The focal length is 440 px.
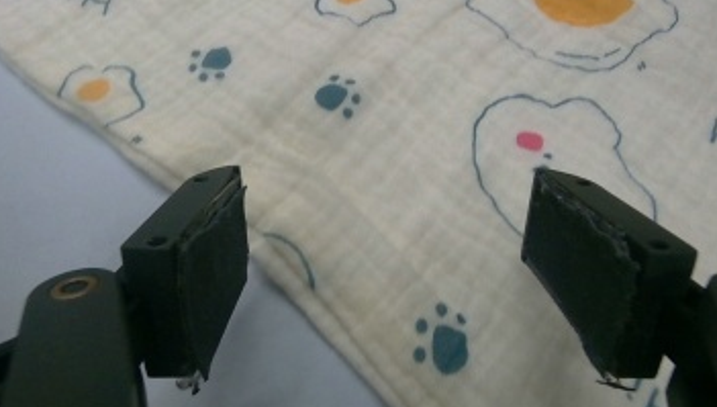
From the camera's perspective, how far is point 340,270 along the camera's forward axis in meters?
0.122

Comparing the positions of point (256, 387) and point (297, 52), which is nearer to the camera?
point (256, 387)

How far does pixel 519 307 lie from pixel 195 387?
0.083m

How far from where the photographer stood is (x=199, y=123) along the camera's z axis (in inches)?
5.71

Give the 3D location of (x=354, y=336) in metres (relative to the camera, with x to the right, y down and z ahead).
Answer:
(-0.001, 0.034, 0.113)

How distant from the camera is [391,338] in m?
0.113

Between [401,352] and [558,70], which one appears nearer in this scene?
[401,352]

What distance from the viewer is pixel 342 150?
0.141m

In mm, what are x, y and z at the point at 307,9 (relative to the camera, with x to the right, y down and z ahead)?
(-20, -75, 172)

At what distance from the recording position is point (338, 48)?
16.2 centimetres

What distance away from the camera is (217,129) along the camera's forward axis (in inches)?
5.67

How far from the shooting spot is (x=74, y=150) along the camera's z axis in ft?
0.456

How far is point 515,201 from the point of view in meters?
0.134

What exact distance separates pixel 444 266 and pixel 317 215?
0.039 metres

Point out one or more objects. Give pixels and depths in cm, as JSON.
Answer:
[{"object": "cloth", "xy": [405, 117], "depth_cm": 14.8}]

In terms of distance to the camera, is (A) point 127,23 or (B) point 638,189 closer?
(B) point 638,189

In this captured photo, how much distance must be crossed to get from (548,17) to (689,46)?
0.053 m

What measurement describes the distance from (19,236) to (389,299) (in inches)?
4.18
